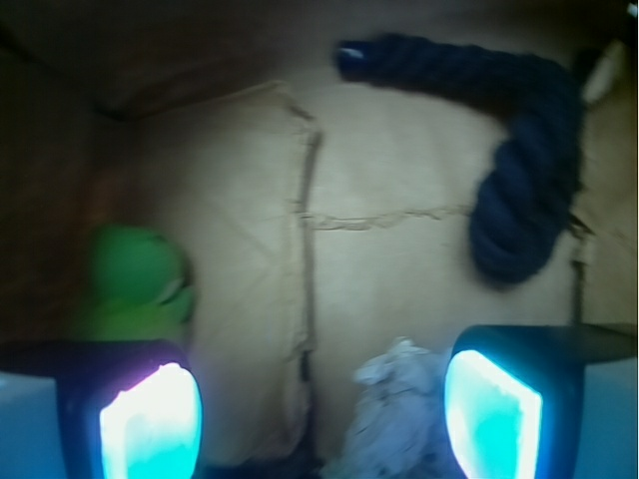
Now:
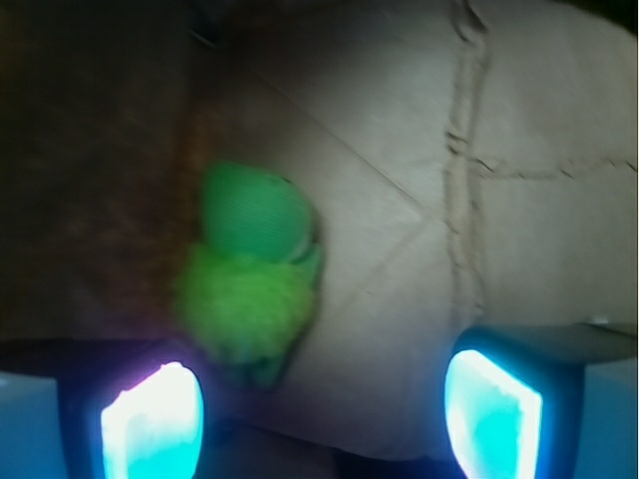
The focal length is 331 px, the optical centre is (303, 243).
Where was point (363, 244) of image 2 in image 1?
[226, 287]
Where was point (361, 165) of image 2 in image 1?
[225, 222]
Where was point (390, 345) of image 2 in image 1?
[246, 371]
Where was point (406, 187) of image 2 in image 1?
[258, 239]
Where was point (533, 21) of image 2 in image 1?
[354, 107]
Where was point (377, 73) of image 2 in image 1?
[238, 149]
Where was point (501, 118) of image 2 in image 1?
[327, 183]
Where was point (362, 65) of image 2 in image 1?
[227, 143]
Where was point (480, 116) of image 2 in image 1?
[312, 182]
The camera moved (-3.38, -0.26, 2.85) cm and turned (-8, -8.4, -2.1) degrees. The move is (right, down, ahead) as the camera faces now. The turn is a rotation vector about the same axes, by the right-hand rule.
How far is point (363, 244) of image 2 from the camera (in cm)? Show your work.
Same point in image 1: (226, 287)
Lens distortion: small
Without the rotation = (226, 287) rotated by (8, 8.4, 2.1) degrees = (276, 238)
Parallax in x = 276 - 363 = -87 px
Pixels from centre = 276 - 303 = -27 px
Depth = (focal length · move right - pixels from centre · move ahead) / parallax = (331 · (-3.38) - (-27) · 2.85) / (-87) = (-1118.78 - (-76.95)) / (-87) = -1041.83 / (-87) = 12.0 cm
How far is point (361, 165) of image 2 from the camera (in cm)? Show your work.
Same point in image 1: (225, 222)
Lens distortion: small
Without the rotation = (225, 222) rotated by (8, 8.4, 2.1) degrees = (276, 174)
Parallax in x = 276 - 361 = -85 px
Pixels from centre = 276 - 303 = -27 px
Depth = (focal length · move right - pixels from centre · move ahead) / parallax = (331 · (-3.38) - (-27) · 2.85) / (-85) = (-1118.78 - (-76.95)) / (-85) = -1041.83 / (-85) = 12.3 cm
